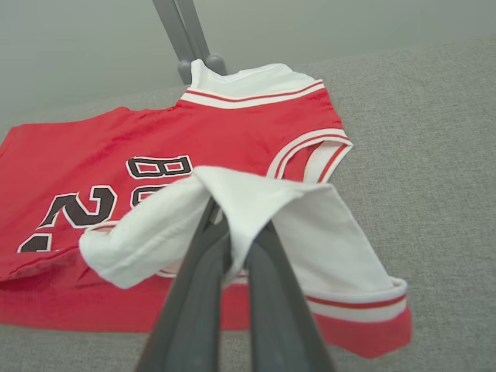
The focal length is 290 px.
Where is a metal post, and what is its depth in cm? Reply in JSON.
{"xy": [171, 6], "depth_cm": 55.9}
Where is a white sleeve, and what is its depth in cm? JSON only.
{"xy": [260, 200], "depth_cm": 8.9}
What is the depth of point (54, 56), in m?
0.67
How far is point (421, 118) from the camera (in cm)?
25.3
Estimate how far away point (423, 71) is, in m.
0.29
